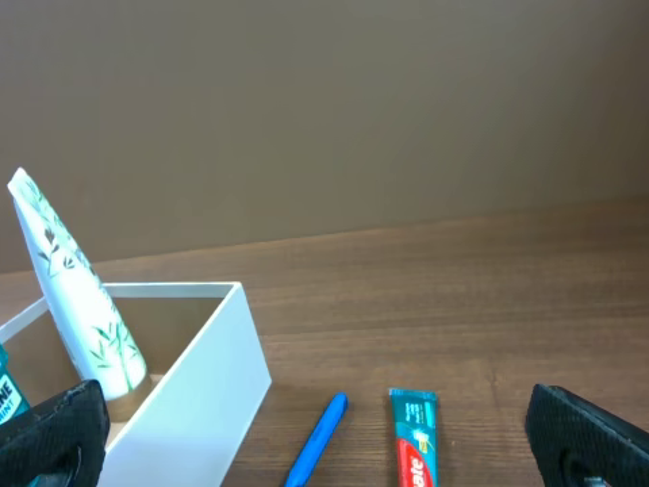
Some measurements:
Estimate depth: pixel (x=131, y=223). about 67.4 cm
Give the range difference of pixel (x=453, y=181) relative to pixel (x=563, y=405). about 50.8 cm
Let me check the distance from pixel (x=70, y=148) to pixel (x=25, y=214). about 38.2 cm
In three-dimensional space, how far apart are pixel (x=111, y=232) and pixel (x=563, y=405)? about 71.2 cm
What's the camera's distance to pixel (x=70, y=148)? about 62.7 cm
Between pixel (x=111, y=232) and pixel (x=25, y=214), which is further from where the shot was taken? pixel (x=111, y=232)
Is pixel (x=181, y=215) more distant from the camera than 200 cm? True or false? false
